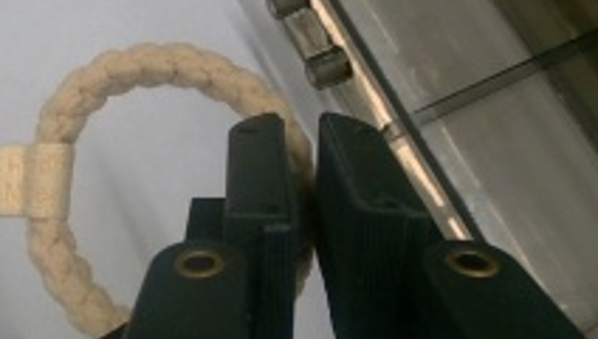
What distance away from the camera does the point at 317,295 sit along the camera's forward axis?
0.170 meters

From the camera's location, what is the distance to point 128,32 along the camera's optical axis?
18.5cm

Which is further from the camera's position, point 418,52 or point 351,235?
point 418,52

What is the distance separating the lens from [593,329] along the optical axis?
0.178m

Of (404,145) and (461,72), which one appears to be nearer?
(404,145)

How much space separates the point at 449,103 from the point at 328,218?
120mm

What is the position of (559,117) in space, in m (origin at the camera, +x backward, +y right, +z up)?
(-0.199, 0.080, 0.017)

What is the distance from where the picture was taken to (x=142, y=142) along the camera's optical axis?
17.4 cm

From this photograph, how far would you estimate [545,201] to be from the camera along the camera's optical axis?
0.190 metres

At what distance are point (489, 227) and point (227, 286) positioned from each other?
5.38 inches

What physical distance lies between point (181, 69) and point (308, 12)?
9.3 cm

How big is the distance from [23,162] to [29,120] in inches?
3.41

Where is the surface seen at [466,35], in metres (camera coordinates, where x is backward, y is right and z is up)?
(-0.205, 0.054, 0.044)

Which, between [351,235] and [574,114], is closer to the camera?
[351,235]

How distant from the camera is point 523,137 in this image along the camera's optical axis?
0.195 meters

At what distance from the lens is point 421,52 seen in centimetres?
20.0

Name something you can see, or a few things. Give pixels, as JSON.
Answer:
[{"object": "braided rope bracelet", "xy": [117, 88]}]

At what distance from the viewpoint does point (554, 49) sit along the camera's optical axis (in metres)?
0.201
